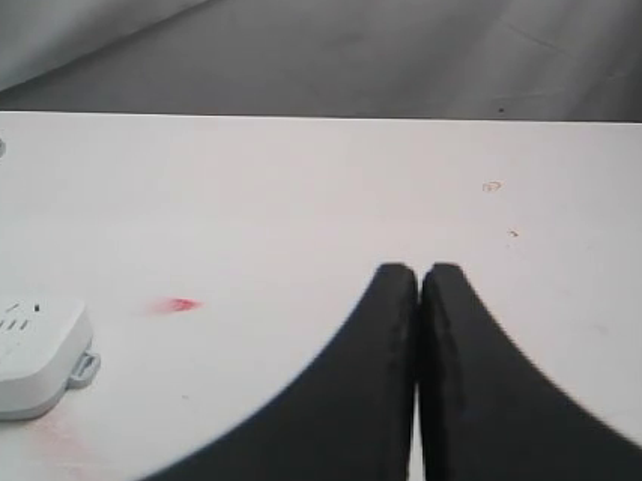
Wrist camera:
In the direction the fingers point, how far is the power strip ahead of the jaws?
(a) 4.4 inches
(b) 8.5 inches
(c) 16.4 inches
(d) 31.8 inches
b

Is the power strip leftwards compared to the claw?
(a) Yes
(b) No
a

